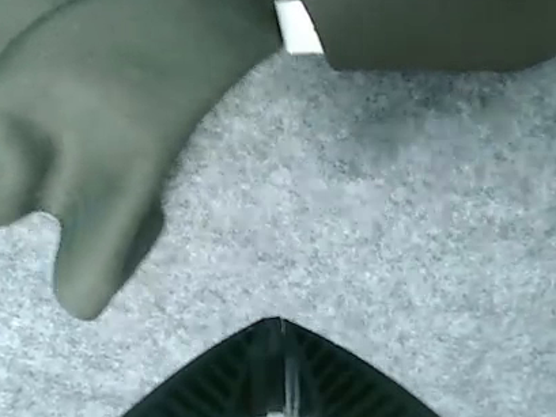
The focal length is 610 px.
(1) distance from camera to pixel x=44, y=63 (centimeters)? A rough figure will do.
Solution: Pixel x=44, y=63 sits about 13cm away.
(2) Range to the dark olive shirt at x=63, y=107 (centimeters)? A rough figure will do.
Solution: It's about 14cm away.
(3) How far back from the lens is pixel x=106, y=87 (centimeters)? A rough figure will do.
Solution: Estimated at 13cm.
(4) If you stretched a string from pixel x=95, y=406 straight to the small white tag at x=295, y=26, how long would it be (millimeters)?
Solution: My estimate is 142mm.
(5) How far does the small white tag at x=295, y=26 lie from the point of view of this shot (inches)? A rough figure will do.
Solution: Roughly 5in from the viewpoint.
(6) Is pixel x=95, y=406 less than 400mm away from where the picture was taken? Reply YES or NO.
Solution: YES
